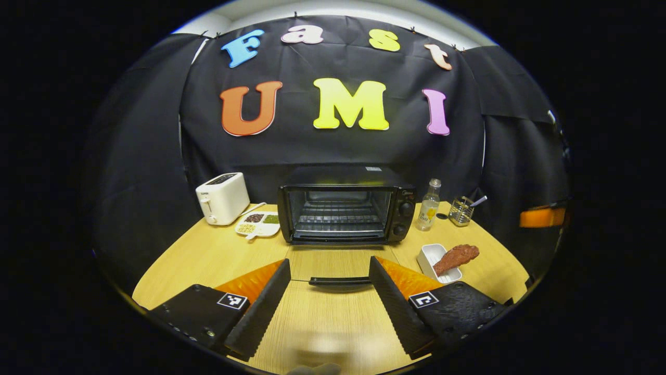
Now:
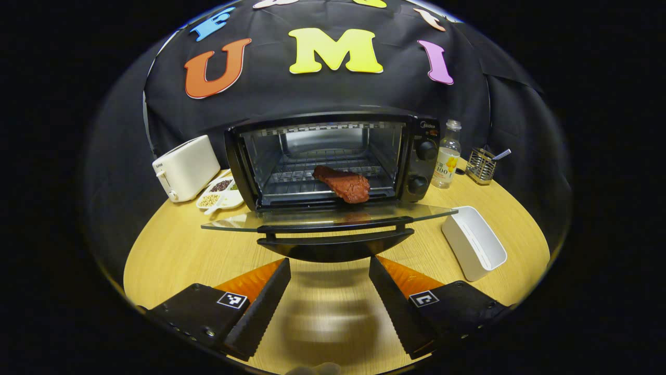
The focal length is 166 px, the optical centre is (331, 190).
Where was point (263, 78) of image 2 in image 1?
[291, 127]
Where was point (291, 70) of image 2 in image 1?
[315, 124]
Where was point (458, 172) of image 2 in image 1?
[441, 217]
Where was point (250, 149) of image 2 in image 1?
[292, 200]
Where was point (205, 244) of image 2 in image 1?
[243, 263]
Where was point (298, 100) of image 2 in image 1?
[319, 153]
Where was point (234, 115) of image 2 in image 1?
[265, 158]
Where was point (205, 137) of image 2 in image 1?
[241, 174]
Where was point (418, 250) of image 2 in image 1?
hidden
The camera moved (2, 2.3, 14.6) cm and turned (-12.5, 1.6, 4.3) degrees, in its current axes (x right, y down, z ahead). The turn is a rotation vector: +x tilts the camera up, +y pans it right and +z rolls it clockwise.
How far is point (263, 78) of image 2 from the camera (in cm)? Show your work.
Same point in image 1: (291, 127)
Lens distortion: too large to triangulate
Depth by eye ≈ 38.5 cm
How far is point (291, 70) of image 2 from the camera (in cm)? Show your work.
Same point in image 1: (315, 124)
Lens distortion: too large to triangulate
Depth by eye ≈ 38.7 cm
